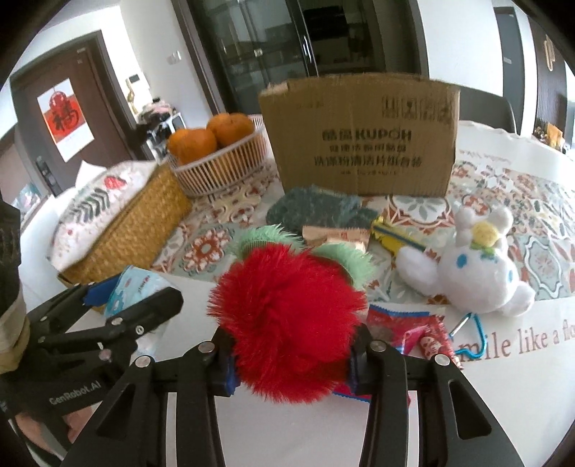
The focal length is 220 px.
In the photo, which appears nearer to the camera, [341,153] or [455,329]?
[455,329]

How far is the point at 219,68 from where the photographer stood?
119.5cm

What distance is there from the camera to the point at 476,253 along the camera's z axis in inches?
5.11

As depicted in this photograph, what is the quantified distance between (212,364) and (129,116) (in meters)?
2.04

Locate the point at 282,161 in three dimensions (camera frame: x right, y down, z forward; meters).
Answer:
(-0.010, -0.109, 0.266)

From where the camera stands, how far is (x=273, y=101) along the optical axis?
0.675 feet

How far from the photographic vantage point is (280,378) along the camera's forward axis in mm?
68

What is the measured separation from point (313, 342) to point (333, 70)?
3406 millimetres

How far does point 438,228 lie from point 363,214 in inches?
3.69

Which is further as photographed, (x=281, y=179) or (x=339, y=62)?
(x=339, y=62)

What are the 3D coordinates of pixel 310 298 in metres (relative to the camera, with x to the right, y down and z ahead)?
(0.007, 0.019, 0.079)

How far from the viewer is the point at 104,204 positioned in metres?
0.21

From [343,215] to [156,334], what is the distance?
19.4cm

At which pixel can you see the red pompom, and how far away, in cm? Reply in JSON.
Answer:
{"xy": [288, 323], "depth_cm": 7.3}

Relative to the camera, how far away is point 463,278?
0.13 m

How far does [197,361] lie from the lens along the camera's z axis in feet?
0.22

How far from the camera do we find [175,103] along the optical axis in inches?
54.34

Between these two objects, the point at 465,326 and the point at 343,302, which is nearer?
the point at 343,302
